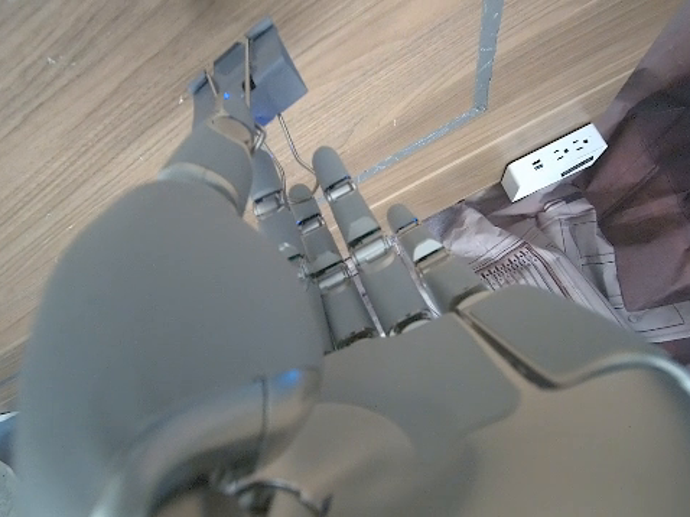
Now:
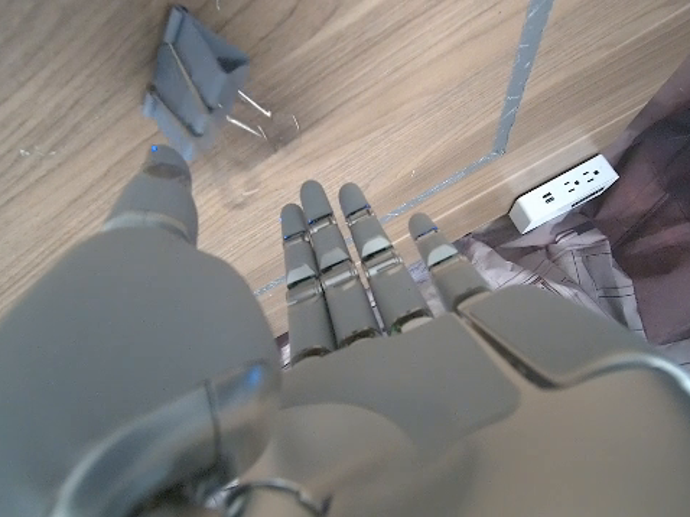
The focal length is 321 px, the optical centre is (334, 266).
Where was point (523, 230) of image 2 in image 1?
[513, 198]
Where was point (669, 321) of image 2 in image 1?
[646, 288]
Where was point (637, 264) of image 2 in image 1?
[620, 233]
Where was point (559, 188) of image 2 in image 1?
[548, 155]
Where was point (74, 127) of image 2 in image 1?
[91, 41]
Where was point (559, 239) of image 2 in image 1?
[547, 207]
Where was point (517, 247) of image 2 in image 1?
[507, 215]
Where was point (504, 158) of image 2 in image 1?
[488, 116]
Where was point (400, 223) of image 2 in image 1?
[389, 177]
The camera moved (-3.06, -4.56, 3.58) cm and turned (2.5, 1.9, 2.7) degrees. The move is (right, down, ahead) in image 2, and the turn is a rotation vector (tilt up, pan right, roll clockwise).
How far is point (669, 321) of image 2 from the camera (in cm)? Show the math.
In image 1: (646, 288)
Lens distortion: small
With the camera's turn undone = (646, 288) rotated by (-2.5, -1.9, -2.7) degrees = (628, 287)
Shift in x = 628 - 669 = -41 px
Pixels from centre = 628 - 334 = 294 px
Depth = (focal length * move right - pixels from centre * move ahead) / shift = (321 * (-3.06) - 294 * 3.58) / (-41) = (-982.26 - 1052.52) / (-41) = -2034.78 / (-41) = 49.6 cm
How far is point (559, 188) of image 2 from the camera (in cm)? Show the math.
In image 1: (548, 155)
Lens distortion: small, but non-square pixels can throw off triangulation
Depth by eye ~ 51.8 cm
